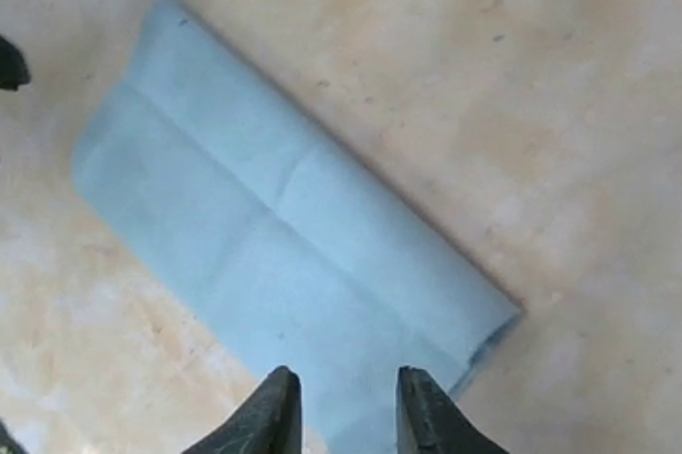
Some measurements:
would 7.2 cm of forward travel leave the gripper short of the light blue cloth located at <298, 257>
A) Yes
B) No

B) No

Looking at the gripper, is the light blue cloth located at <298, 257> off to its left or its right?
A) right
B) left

B) left

